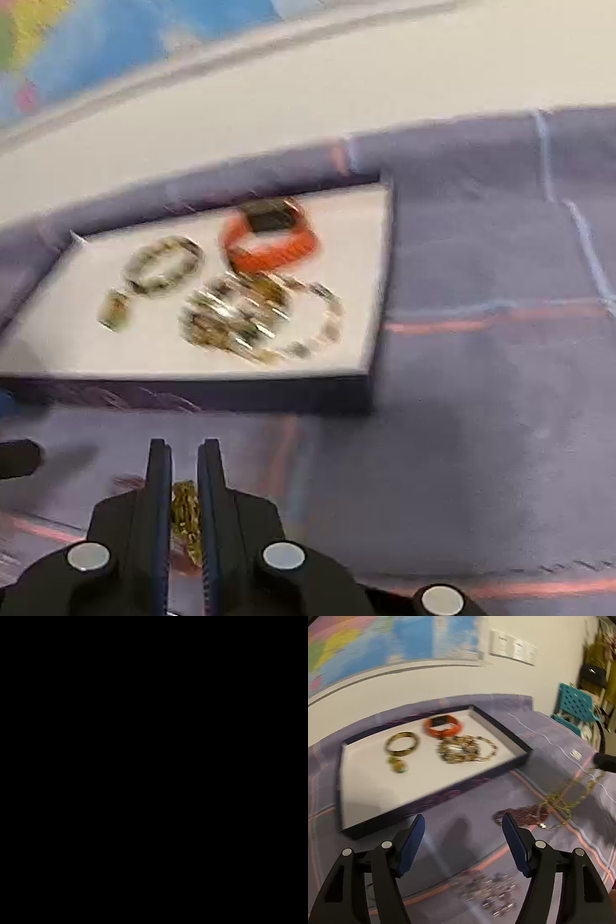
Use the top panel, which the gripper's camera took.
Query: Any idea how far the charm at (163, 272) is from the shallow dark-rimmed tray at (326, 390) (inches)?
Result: 8.3in
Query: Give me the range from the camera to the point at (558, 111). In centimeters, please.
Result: 36.6cm
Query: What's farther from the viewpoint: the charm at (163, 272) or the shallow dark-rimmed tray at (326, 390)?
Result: The charm
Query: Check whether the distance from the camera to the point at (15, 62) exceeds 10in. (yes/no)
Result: Yes
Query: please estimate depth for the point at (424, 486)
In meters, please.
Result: 0.201m
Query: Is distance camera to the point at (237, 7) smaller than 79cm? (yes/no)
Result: Yes
